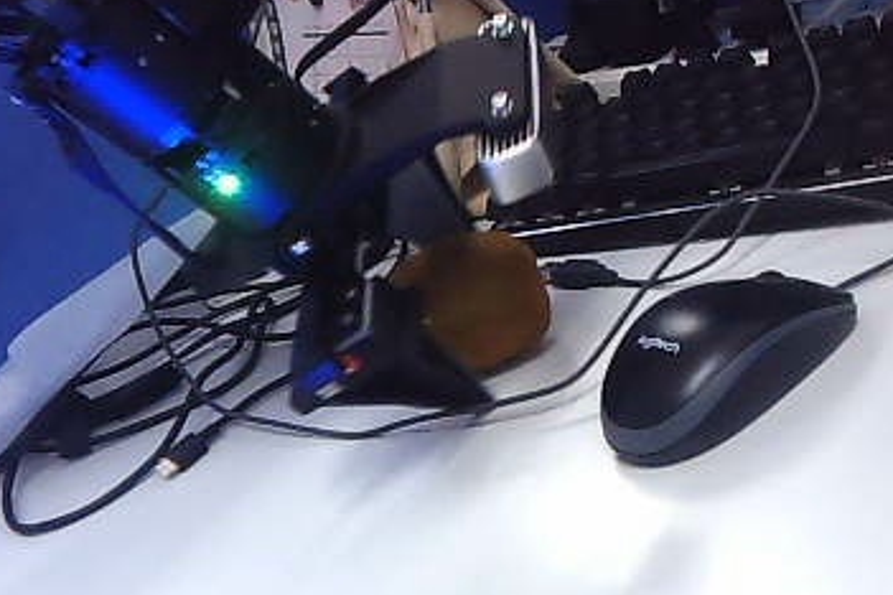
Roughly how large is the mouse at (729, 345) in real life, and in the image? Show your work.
Real size ≈ 9.6 cm
Endpoints: (605, 434), (814, 285)
Apparent size = √((814 − 605)² + (434 − 285)²) = 257 px
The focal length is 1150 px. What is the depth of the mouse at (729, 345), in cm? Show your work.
Distance from the camera = focal length × real size ÷ apparent size = 1150 × 9.6 ÷ 257 = 43.0 cm
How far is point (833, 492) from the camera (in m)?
0.36
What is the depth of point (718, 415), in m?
0.40
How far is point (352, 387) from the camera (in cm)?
44.4
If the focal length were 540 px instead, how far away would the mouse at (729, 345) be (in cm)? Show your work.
Distance from the camera = focal length × real size ÷ apparent size = 540 × 9.6 ÷ 257 = 20.2 cm
